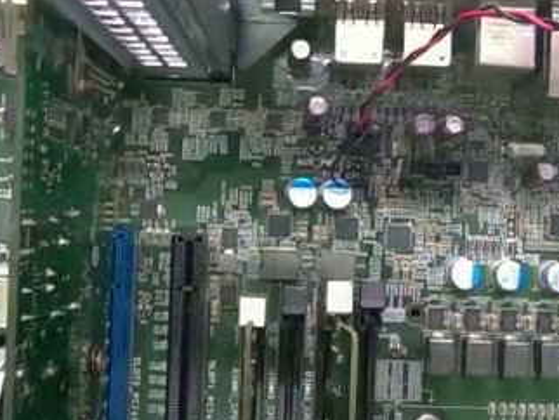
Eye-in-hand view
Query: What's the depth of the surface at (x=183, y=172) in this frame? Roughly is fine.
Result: 19 cm.
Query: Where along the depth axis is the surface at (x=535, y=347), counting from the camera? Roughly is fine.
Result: 19 cm.
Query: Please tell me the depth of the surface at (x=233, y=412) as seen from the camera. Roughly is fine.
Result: 19 cm.
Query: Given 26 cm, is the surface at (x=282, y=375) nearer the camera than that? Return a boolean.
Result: True
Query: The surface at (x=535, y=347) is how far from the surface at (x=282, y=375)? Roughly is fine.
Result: 7 cm.
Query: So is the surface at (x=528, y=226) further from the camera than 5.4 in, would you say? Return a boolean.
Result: True
